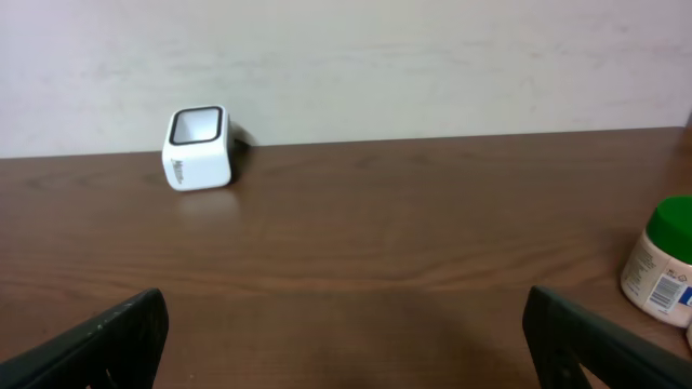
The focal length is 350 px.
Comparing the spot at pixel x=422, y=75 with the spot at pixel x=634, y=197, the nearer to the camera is the spot at pixel x=634, y=197.
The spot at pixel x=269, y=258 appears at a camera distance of 36.5 centimeters.
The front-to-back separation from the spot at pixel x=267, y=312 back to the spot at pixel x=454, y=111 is 28.5 centimeters.
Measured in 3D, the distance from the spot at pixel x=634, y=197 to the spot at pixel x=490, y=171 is 16.4 centimeters.
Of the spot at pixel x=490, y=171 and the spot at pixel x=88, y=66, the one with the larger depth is the spot at pixel x=88, y=66.
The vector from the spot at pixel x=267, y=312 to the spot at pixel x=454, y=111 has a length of 45.1 centimeters.
